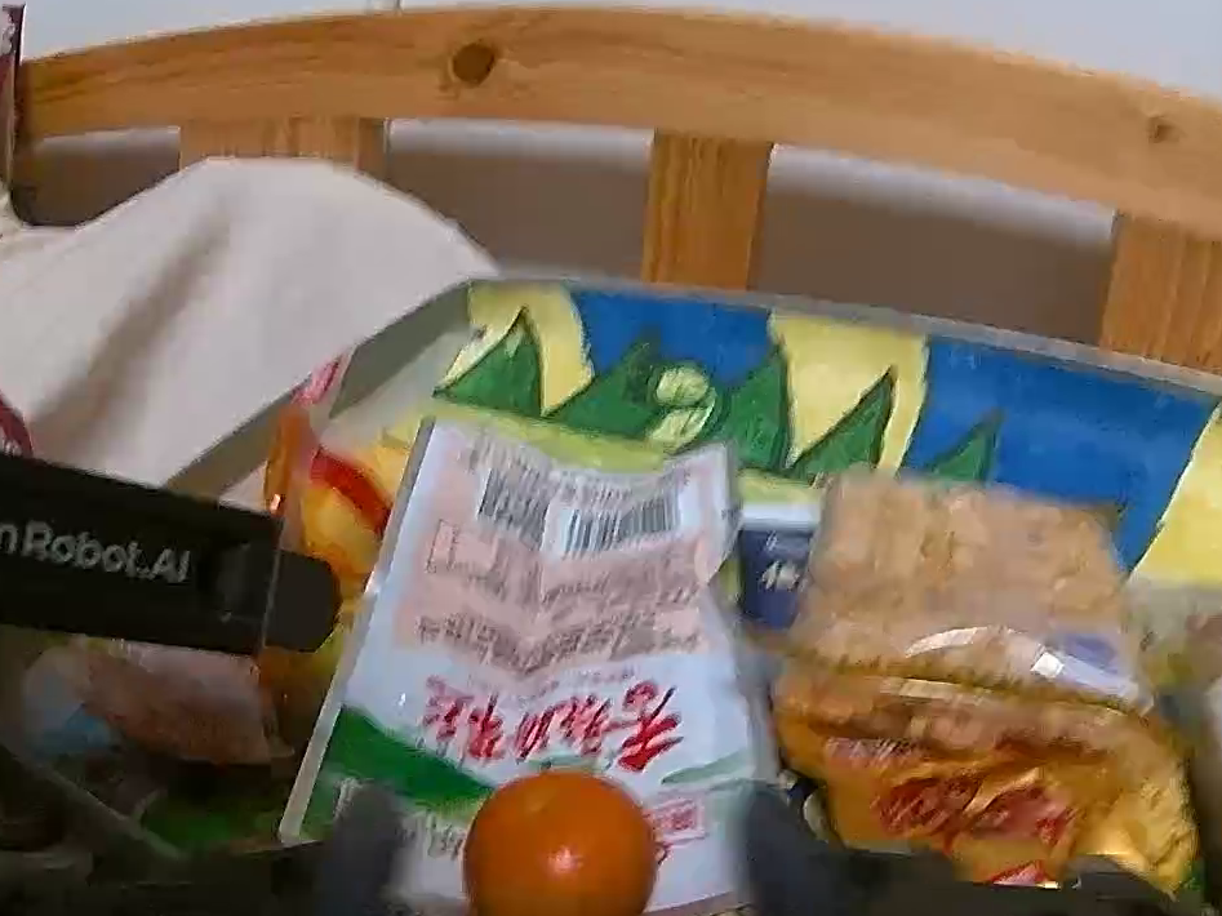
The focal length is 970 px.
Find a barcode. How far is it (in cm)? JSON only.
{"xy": [592, 530], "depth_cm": 26.9}
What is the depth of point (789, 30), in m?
0.325
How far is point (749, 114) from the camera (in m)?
0.344
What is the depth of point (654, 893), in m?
0.160
